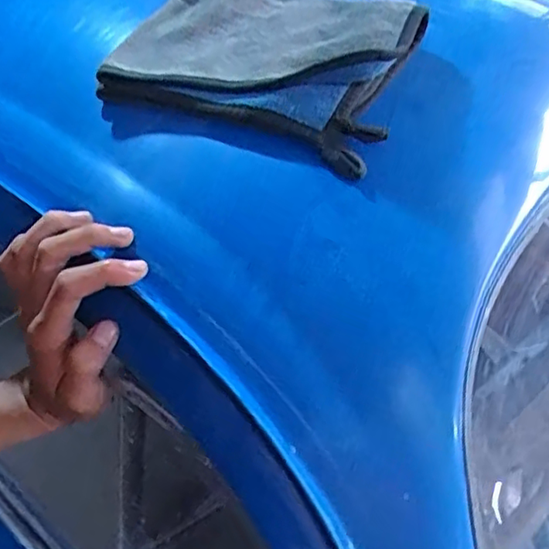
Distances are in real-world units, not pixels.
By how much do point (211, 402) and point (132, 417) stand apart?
0.283ft

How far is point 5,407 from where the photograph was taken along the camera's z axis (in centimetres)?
38.3

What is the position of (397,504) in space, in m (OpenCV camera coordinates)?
(0.059, 0.111, 0.285)

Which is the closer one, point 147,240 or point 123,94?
point 147,240

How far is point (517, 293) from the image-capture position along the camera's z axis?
0.349 metres

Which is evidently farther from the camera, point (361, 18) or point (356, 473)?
point (361, 18)

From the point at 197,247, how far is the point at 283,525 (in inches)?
6.21

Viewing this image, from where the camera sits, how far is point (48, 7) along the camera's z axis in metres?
0.648

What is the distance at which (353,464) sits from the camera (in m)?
0.292

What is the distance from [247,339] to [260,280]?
1.32 inches

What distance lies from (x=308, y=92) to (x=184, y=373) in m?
0.177

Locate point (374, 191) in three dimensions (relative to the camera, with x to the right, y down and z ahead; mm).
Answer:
(56, -47, 332)

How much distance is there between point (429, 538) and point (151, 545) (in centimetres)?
21.6

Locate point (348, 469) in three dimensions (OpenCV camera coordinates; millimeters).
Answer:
(36, 96, 291)

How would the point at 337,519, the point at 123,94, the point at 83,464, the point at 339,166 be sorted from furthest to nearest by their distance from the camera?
the point at 83,464 → the point at 123,94 → the point at 339,166 → the point at 337,519

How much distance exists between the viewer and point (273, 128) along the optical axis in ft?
1.165

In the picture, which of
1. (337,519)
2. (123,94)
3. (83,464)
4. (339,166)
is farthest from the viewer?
(83,464)

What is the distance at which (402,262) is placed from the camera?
331 millimetres

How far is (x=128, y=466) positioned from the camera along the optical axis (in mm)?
402

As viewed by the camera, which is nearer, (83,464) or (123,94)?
(123,94)

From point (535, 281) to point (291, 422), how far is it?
0.180 m

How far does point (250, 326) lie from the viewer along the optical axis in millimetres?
318

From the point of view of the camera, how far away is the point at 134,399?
14.34 inches
